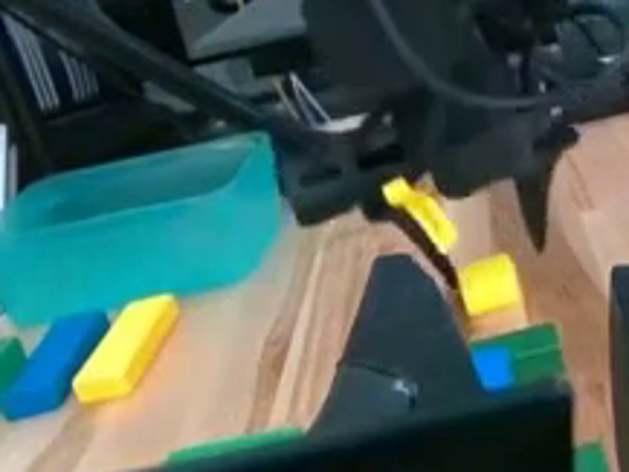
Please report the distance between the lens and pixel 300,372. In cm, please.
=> Approximately 51.5 cm.
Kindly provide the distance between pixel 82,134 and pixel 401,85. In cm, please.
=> Approximately 238.7 cm.
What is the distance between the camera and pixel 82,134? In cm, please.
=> Approximately 269.1 cm.
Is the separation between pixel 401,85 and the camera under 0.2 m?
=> No.
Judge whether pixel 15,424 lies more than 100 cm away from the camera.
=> No.
